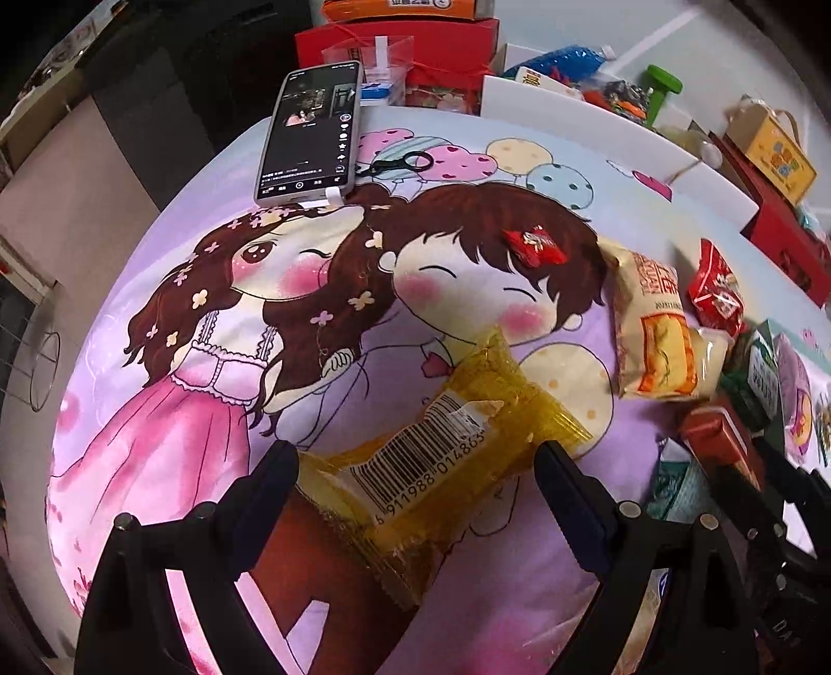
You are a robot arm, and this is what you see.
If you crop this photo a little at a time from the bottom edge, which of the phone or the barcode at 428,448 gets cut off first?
The barcode
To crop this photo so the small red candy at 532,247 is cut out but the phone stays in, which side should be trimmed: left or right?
Right
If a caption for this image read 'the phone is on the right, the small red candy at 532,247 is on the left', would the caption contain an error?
Yes
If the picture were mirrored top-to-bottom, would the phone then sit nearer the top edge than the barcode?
No
